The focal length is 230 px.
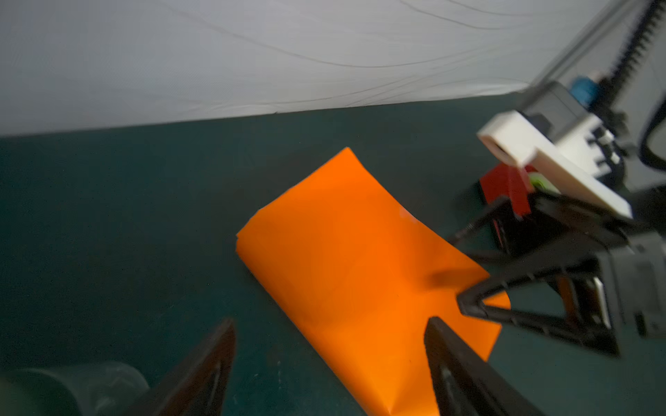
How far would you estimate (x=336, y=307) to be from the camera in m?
0.19

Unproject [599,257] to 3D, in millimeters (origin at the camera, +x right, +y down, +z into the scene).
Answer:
(149, 28, 128)

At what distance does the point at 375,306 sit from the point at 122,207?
0.884ft

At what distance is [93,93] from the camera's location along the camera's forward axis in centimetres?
25.1

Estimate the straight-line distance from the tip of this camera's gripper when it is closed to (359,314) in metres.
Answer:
0.10

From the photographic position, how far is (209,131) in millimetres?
313

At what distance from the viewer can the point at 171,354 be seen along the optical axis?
198 mm

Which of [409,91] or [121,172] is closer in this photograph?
[121,172]

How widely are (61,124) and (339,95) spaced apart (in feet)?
1.16

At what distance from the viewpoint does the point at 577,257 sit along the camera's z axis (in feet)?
0.44

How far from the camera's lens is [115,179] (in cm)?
25.5

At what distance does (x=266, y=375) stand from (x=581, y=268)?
9.46 inches

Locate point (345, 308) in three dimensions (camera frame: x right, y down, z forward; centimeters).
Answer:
(1.2, 7.9, 18.7)

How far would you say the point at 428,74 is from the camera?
0.43 metres

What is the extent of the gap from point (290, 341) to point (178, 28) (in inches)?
12.46

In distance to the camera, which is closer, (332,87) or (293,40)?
(293,40)

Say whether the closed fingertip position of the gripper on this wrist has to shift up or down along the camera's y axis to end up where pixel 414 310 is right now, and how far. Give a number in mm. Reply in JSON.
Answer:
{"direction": "down", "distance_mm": 34}

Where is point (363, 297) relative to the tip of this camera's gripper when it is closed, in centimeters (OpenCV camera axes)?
(2.8, 2.2, 9.8)

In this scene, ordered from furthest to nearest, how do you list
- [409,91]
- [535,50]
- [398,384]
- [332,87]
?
[535,50] → [409,91] → [332,87] → [398,384]

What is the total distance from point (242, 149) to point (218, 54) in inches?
4.16

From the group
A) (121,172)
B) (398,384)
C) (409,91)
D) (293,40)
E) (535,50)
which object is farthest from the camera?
(535,50)

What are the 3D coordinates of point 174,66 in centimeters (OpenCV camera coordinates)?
(-17.7, -14.6, 26.5)

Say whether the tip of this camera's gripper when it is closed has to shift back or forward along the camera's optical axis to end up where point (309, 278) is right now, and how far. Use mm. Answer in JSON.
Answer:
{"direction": "forward", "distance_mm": 97}

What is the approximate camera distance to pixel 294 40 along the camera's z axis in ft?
0.97

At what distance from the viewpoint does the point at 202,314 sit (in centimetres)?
21.6

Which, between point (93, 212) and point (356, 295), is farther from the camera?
point (93, 212)

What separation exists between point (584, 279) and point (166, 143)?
1.305ft
